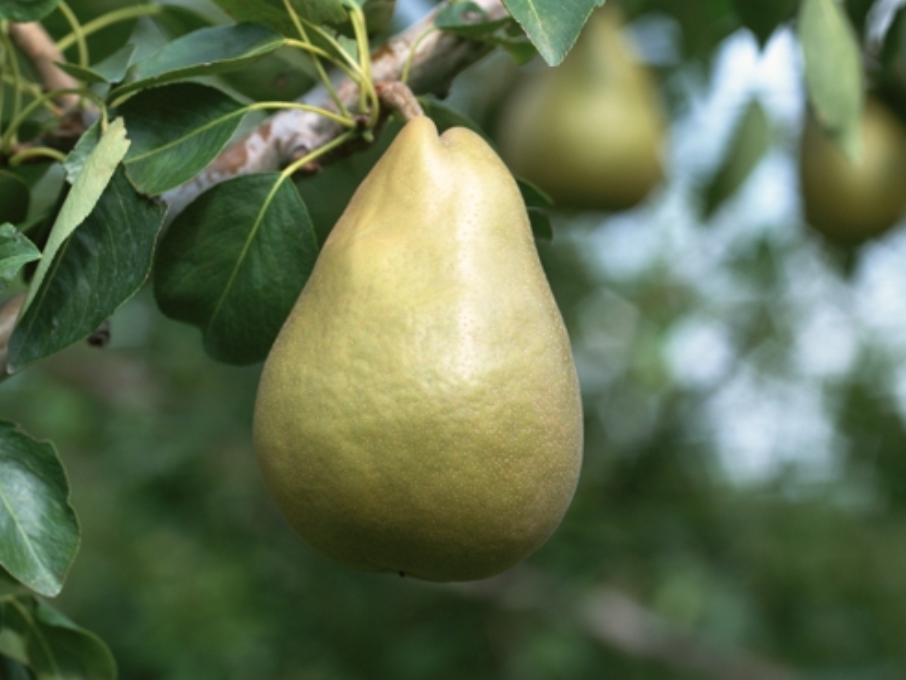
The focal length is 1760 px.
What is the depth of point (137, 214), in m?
0.407
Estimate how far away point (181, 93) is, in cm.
41.9
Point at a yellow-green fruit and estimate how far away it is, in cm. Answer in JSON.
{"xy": [424, 375], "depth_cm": 37.7}
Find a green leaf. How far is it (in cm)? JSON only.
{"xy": [80, 199], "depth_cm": 38.5}
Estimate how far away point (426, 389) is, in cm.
37.6
